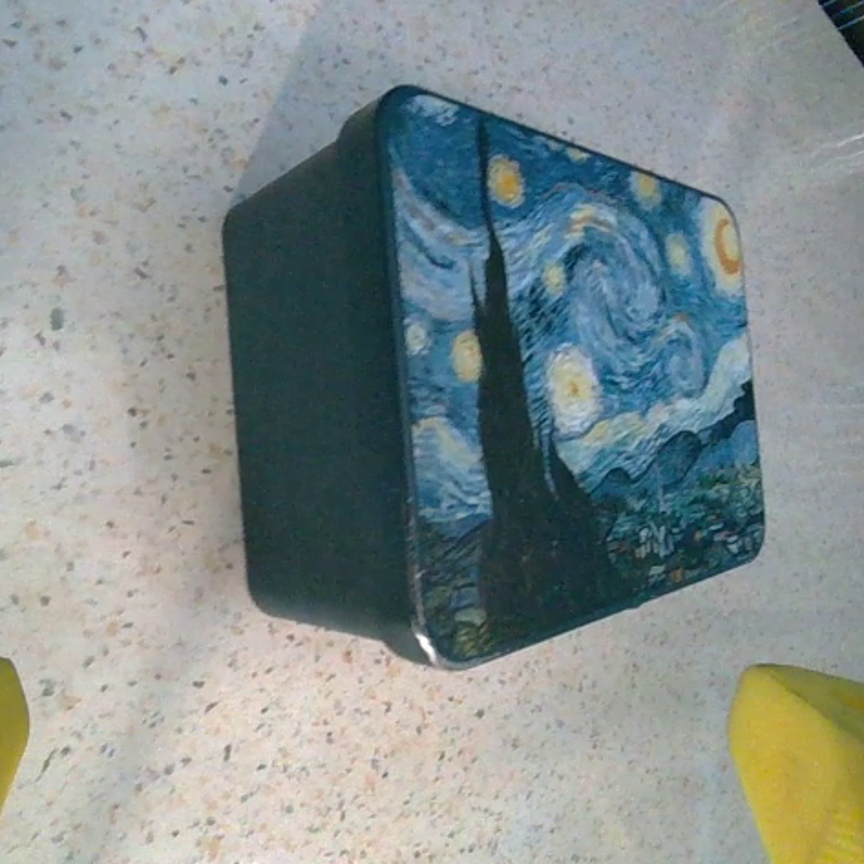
Prompt: Quick one: is the Starry Night tin under 5 centimetres wide? Answer yes or no.
Response: no

Prompt: How far does the camera sit from the Starry Night tin in centimeters? A rough figure will do. Don't use digits.
Response: seventeen centimetres

